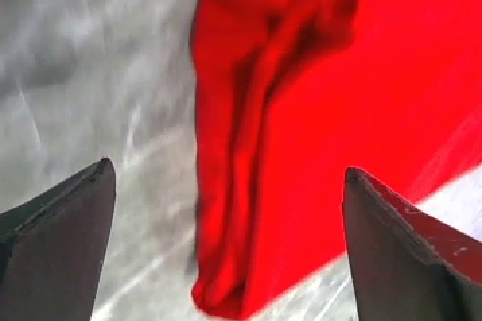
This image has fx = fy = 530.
To be in line with the red shirt near (x=385, y=30), the fingertips should slide 0.056m right.
